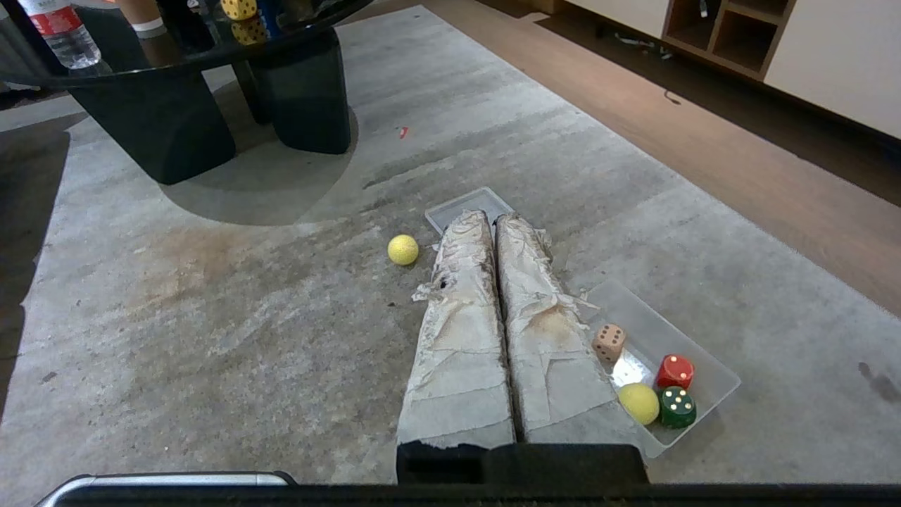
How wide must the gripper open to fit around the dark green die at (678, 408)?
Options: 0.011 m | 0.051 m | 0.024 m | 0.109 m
0.051 m
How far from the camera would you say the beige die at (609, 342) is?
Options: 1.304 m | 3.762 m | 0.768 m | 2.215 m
0.768 m
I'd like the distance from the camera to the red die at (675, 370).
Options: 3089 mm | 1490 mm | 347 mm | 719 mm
719 mm
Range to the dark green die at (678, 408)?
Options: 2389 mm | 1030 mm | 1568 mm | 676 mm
676 mm
